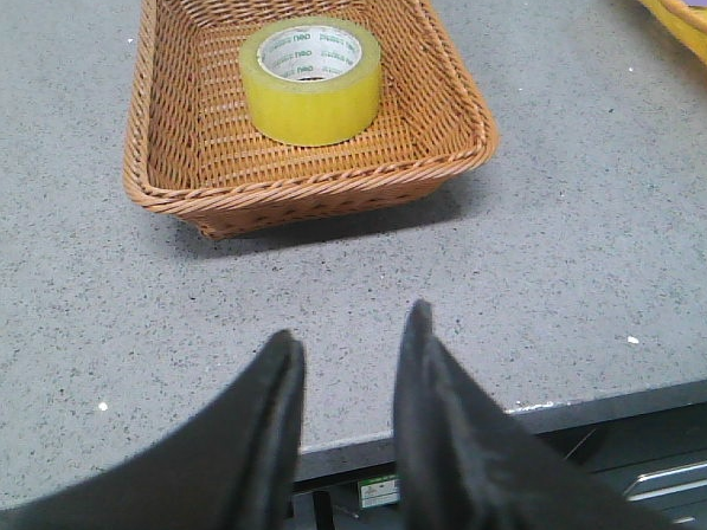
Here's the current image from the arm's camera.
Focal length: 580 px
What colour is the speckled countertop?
Grey

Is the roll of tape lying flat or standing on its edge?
The roll of tape is lying flat.

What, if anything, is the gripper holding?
The gripper isn't holding anything.

What distance separates the point at (25,480) from the camera?
31.8 cm.

